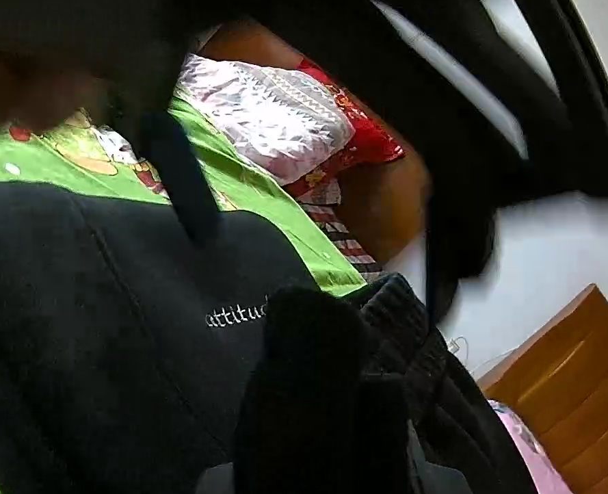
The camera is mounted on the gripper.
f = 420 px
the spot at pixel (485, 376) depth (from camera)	1.50 meters
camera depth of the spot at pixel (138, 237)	0.17 meters
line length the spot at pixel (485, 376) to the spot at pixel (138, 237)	1.63 meters
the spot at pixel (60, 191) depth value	0.15 meters
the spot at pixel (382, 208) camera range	1.69 meters
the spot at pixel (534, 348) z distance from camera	1.36 meters
